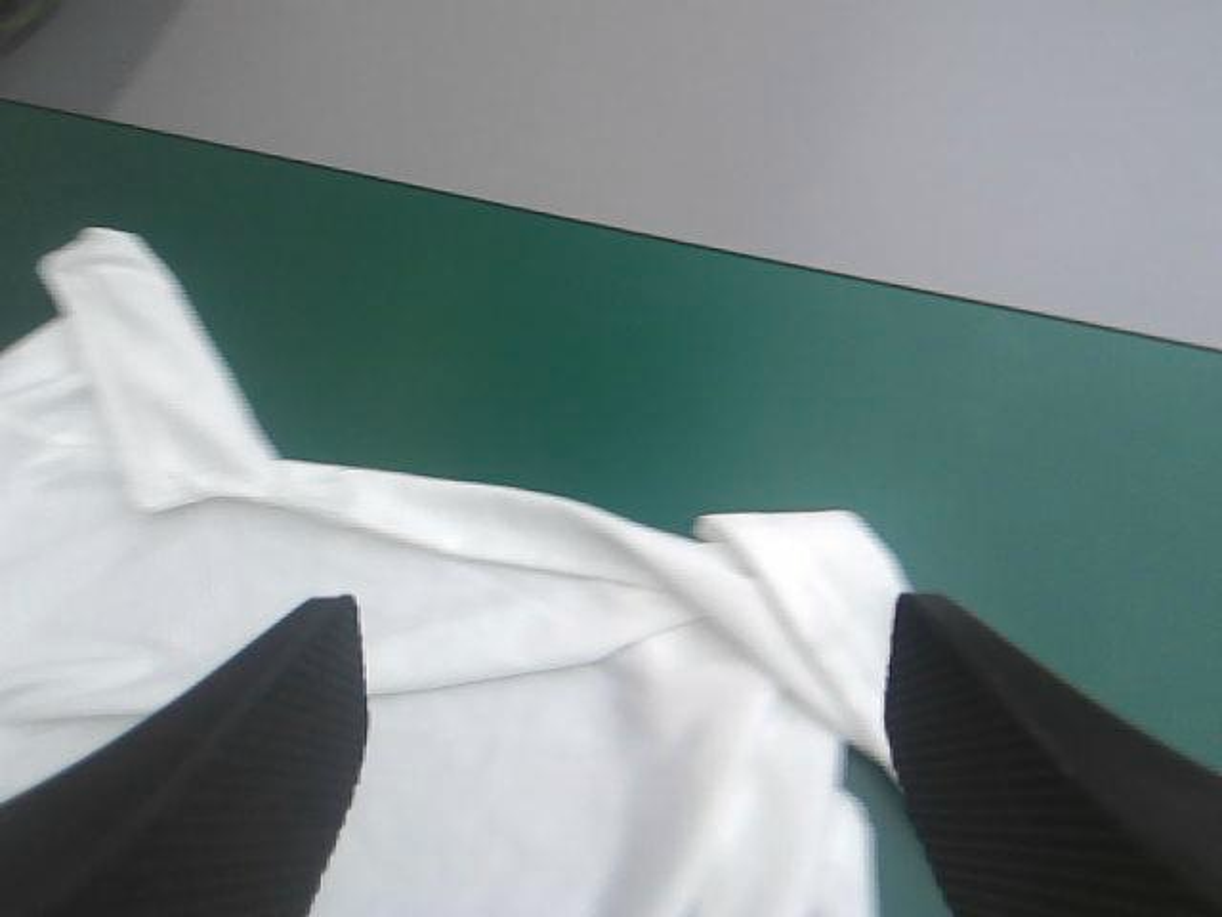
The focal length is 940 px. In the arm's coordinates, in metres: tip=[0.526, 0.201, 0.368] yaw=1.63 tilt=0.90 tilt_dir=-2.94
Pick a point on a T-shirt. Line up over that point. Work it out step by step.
T-shirt: pixel (617, 705)
Going straight down, the gripper lands at: (730, 861)
Offset right in the image ~ -0.043 m
Offset up in the image ~ 0.057 m
Image right, in the arm's axes = (cos(yaw), sin(yaw)) = (cos(1.63), sin(1.63)) = (-0.059, 0.998)
Image up, in the arm's axes = (-sin(yaw), cos(yaw)) = (-0.998, -0.059)
Move = offset right * image right + offset up * image up = -0.043 * (-0.059, 0.998) + 0.057 * (-0.998, -0.059) = (-0.054, -0.046) m
Goal = tip + move = (0.526, 0.201) + (-0.054, -0.046) = (0.472, 0.155) m
Length of the move = sqrt((-0.054)**2 + (-0.046)**2) = 0.071 m
Lined up before the move (within 0.02 m)? 0.071 >= 0.02, so no
